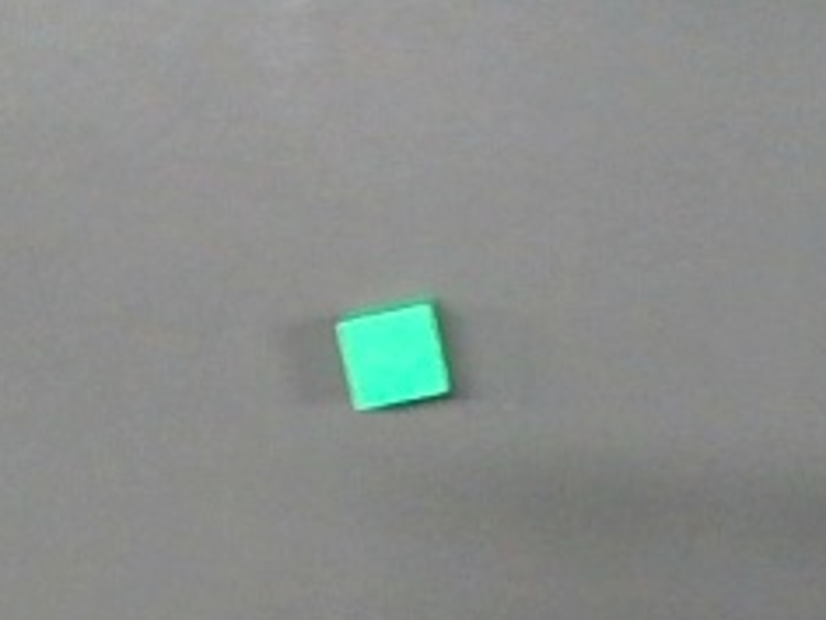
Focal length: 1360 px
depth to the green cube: 21 inches
